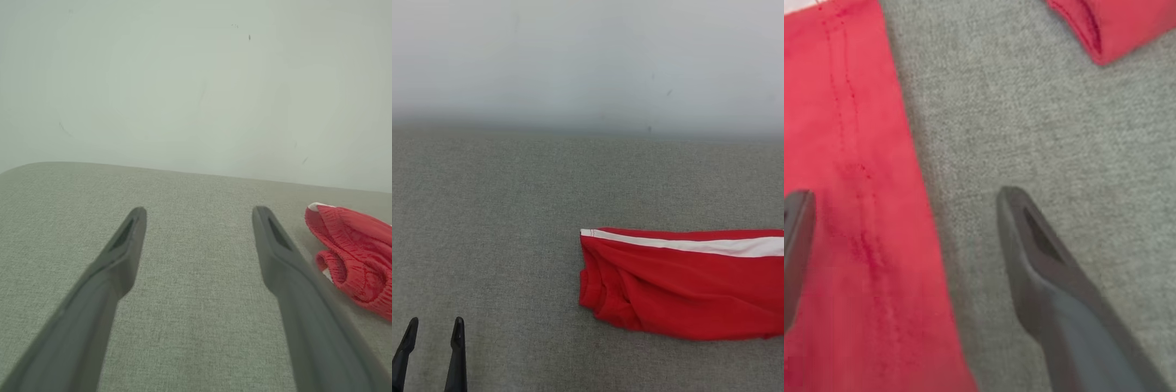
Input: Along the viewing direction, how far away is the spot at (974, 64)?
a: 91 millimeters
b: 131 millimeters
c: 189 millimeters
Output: b
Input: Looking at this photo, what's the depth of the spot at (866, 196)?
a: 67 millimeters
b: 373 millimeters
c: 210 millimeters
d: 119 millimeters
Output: d
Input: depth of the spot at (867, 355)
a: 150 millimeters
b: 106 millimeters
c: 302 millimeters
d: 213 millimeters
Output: b
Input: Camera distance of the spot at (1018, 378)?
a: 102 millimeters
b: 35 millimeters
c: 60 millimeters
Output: a
